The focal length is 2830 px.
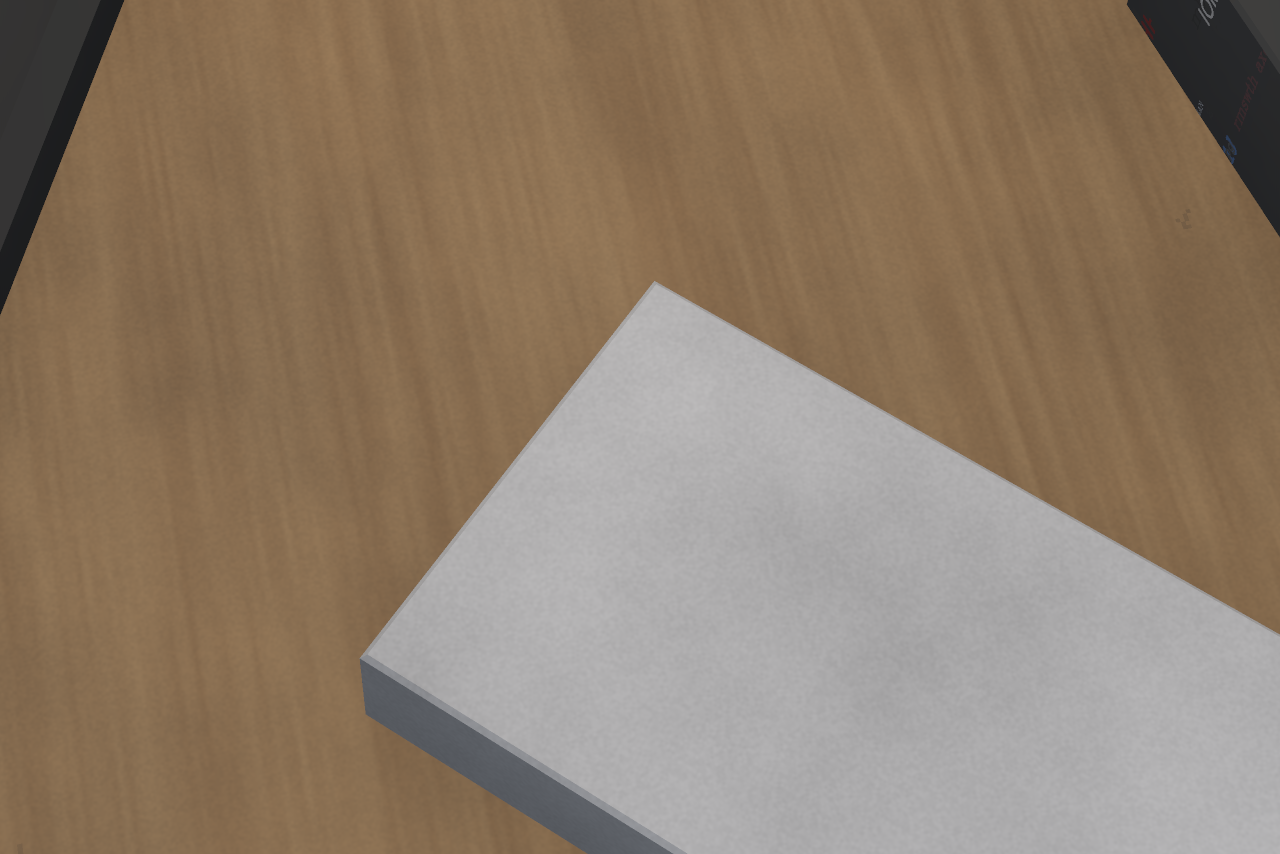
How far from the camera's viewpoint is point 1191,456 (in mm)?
439

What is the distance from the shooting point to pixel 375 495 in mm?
430

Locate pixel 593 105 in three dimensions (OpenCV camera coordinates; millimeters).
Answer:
(-8, -53, 468)

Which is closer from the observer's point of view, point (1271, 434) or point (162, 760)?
point (162, 760)

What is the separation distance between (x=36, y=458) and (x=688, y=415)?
100 mm

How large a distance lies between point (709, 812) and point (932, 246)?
0.115m

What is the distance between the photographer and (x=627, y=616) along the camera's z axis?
0.398m

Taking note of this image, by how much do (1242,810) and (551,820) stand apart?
9.6 centimetres

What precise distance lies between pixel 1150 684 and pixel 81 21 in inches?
7.93

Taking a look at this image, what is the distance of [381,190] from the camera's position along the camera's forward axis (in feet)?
1.501

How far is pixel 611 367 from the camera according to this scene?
419mm

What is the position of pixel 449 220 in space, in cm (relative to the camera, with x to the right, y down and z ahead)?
(-3.1, -3.3, 45.5)

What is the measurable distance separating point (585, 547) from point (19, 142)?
0.386ft

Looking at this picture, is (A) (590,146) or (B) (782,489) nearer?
(B) (782,489)

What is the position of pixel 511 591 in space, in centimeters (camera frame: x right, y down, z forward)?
(-1.8, 2.3, 39.9)

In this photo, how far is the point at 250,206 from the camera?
17.92 inches

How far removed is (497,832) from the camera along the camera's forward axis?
0.403m

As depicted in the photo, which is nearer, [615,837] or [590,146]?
[615,837]

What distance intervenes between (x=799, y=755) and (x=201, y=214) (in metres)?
0.138

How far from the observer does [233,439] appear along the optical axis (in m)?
0.433

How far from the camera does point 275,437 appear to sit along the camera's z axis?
434 mm
